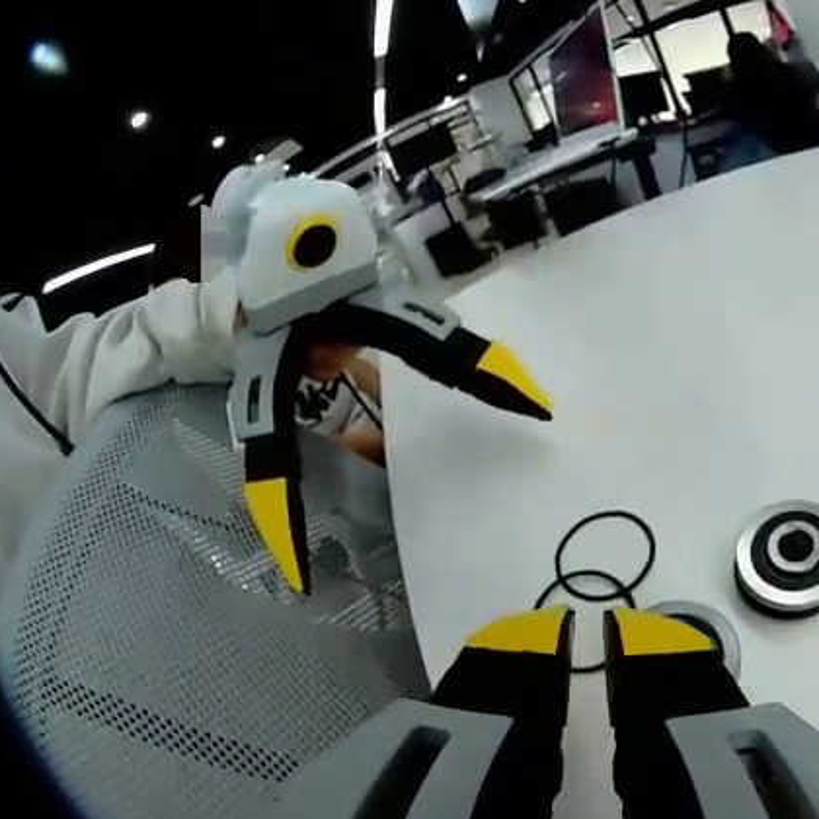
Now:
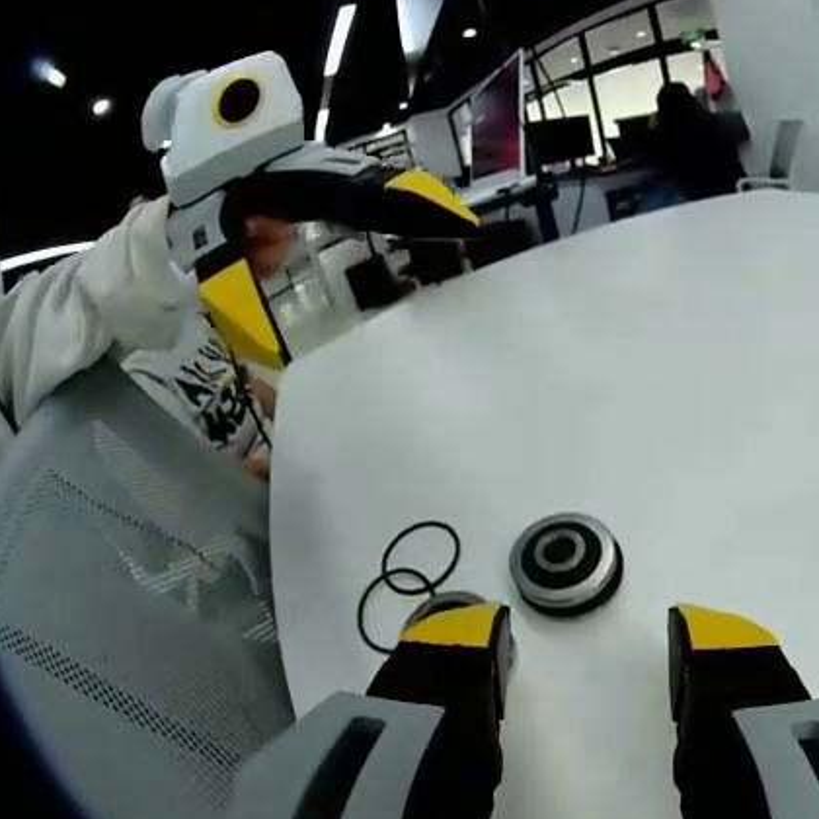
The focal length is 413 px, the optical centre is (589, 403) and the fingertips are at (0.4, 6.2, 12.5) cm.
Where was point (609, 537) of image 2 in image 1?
out of view
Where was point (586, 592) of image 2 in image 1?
out of view
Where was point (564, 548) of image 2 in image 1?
[800, 544]
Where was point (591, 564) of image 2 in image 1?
out of view
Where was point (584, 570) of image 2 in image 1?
out of view
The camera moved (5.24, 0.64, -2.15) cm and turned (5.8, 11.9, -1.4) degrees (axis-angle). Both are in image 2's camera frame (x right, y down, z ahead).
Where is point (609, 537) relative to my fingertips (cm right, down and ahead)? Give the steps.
Same point in image 1: out of view, so can't triangulate
Depth ≈ 15.0 cm
Right of the camera = (x − centre x) × depth ÷ focal length = (609 − 589) × 15.0 ÷ 413 = 0.7 cm
Down from the camera = (y − centre y) × depth ÷ focal length = (537 − 403) × 15.0 ÷ 413 = 4.9 cm
From the fingertips = (right, down, depth) − fingertips = (0.7, 4.9, 15.0) − (0.4, 6.2, 12.5) = (0.3, -1.3, 2.5) cm
Would the fingertips close on that exact spot? no
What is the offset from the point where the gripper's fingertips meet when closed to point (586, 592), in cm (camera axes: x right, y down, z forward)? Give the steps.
Same point in image 1: out of view, so can't triangulate
Depth ≈ 13.4 cm
Right of the camera ≈ -0.1 cm
Down from the camera ≈ 6.6 cm
From the fingertips = (right, down, depth) − fingertips = (-0.1, 6.6, 13.4) − (0.4, 6.2, 12.5) = (-0.5, 0.4, 0.9) cm
Would the fingertips close on that exact spot? maybe
